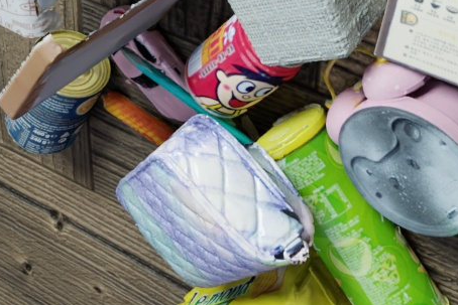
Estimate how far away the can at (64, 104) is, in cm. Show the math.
Edges: (84, 34), (29, 152)
Physical size ≈ 12.5 cm
Size in the image = √((84 - 29)² + (152 - 34)²) = 130 px
Focal length ≈ 930 px
Distance from the camera = focal length × physical size / size in the image = 930 × 12.5 / 130 = 89.4 cm
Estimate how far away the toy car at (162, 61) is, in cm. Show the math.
Edges: (107, 11), (192, 116)
Physical size ≈ 12.1 cm
Size in the image = √((192 - 107)² + (116 - 11)²) = 135 px
Distance from the camera = focal length × physical size / size in the image = 930 × 12.1 / 135 = 83.4 cm
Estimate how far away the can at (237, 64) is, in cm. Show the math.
Edges: (186, 76), (300, 66)
Physical size ≈ 9.1 cm
Size in the image = √((300 - 186)² + (76 - 66)²) = 114 px
Distance from the camera = focal length × physical size / size in the image = 930 × 9.1 / 114 = 74.2 cm
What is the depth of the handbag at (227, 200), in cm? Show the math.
Edges: (178, 128), (298, 264)
Physical size ≈ 14.9 cm
Size in the image = √((298 - 178)² + (264 - 128)²) = 181 px
Distance from the camera = focal length × physical size / size in the image = 930 × 14.9 / 181 = 76.6 cm
